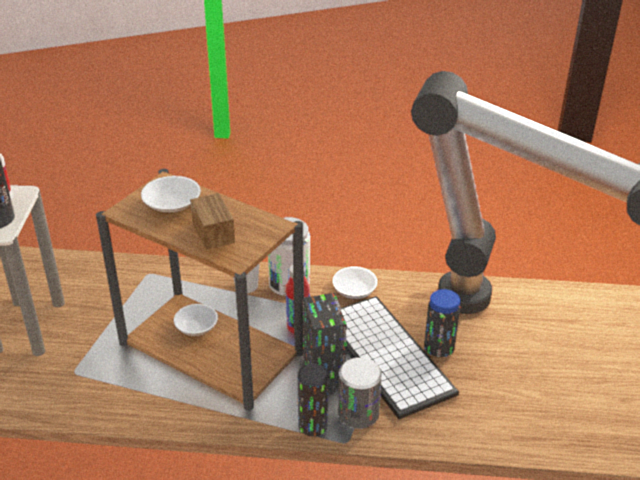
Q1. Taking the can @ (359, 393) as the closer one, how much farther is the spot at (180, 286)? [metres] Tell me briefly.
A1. The spot at (180, 286) sits 0.32 m further back.

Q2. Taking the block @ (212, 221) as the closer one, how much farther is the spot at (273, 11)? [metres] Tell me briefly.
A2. The spot at (273, 11) sits 3.58 m further back.

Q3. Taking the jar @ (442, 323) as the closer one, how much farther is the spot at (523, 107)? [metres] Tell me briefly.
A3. The spot at (523, 107) sits 2.56 m further back.

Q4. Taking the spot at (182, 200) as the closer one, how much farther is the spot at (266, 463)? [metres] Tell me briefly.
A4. The spot at (266, 463) sits 0.96 m further back.

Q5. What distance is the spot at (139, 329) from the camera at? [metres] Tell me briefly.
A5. Its depth is about 1.76 m.

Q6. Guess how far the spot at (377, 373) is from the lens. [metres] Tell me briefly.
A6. It's roughly 1.53 m from the lens.

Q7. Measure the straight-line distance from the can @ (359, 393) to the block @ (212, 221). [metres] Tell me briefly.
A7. roughly 0.38 m

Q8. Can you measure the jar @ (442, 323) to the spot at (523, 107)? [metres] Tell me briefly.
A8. I'd say 2.78 m.

